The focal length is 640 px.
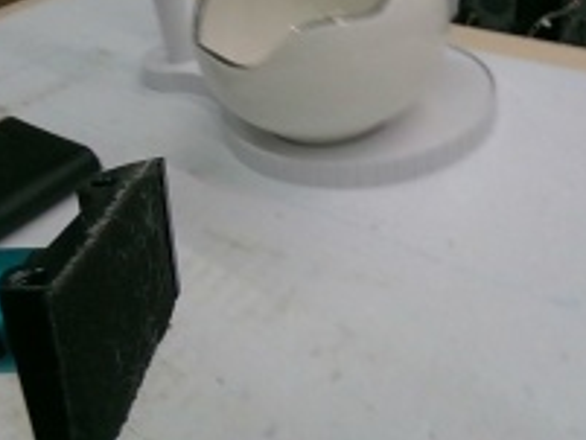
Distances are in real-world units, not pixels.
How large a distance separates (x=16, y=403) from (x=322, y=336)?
0.394 ft

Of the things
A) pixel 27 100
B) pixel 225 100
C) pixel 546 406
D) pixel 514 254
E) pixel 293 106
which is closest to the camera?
pixel 546 406

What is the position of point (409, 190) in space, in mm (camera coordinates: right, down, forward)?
(60, -15, 321)

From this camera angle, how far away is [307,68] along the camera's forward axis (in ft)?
0.94

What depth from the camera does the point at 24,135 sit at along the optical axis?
0.39 meters

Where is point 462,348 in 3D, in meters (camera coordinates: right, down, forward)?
(0.065, 0.049, 0.238)

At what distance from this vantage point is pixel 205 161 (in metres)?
0.37

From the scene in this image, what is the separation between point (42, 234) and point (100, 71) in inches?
7.84

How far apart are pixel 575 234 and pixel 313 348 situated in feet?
0.43

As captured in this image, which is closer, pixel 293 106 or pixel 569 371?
pixel 569 371

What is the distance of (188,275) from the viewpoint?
0.29m

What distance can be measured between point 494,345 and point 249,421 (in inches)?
3.77

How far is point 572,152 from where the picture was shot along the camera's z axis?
12.86 inches

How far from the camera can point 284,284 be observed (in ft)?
0.92

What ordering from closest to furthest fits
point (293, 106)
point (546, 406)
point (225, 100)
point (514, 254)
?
point (546, 406) → point (514, 254) → point (293, 106) → point (225, 100)

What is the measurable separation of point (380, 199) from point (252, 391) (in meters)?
0.12

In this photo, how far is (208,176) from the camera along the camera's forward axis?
358mm

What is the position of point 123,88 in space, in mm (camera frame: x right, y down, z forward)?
(-119, -93, 463)

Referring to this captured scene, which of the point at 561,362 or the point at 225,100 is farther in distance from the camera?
the point at 225,100

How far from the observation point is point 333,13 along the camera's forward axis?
379 mm

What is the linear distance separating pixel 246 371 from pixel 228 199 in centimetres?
11.6

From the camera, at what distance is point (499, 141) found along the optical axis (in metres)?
0.34

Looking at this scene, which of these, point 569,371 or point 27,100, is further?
point 27,100
